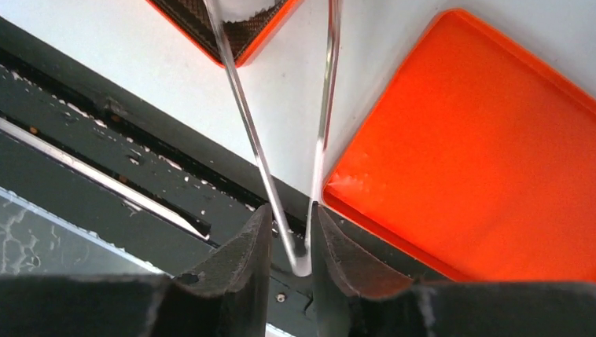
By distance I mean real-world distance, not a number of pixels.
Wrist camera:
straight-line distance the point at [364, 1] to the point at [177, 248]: 29.7 centimetres
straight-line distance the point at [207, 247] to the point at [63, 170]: 16.1 centimetres
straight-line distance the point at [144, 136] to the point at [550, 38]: 37.1 centimetres
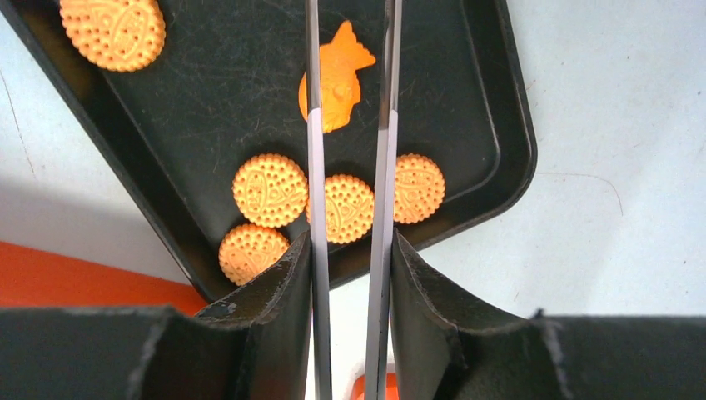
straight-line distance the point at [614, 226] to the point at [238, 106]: 30.4 centimetres
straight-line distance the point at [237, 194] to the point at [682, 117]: 32.9 centimetres
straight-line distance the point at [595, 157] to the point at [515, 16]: 12.4 centimetres
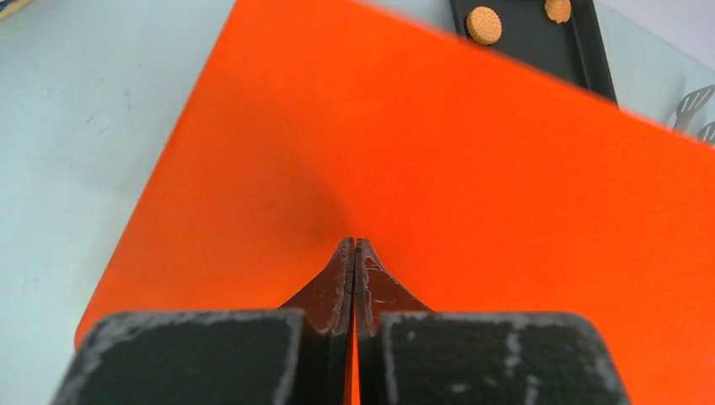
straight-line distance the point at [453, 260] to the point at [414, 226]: 2.5 centimetres
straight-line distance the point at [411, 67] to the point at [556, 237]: 11.2 centimetres
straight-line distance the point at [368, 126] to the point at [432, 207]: 4.8 centimetres
